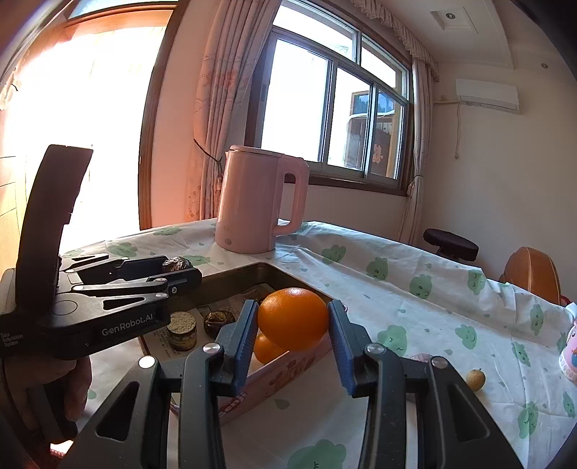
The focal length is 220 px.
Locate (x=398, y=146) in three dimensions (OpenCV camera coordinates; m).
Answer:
(1.125, -1.067, 1.950)

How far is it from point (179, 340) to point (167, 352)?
0.025m

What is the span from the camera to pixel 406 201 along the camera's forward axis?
211.6cm

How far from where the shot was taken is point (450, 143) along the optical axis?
1796mm

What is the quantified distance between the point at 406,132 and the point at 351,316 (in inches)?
93.60

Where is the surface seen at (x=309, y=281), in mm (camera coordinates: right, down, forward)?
(31, 56, 378)

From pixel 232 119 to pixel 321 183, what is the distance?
769 mm

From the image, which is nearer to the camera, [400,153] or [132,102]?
[132,102]

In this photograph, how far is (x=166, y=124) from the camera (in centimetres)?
80.6

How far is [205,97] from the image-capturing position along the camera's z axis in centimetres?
78.5

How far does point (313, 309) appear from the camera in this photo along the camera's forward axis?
0.108 metres

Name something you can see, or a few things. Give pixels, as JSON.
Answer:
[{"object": "small yellowish fruit", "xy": [475, 380]}]

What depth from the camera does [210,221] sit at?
56.2cm

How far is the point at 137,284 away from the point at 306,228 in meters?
0.426

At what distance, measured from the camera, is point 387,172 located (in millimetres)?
2040

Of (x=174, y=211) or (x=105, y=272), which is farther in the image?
(x=174, y=211)

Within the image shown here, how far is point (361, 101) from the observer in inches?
60.32

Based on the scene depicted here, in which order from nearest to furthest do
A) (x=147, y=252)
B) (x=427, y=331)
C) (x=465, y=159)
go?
(x=427, y=331), (x=147, y=252), (x=465, y=159)
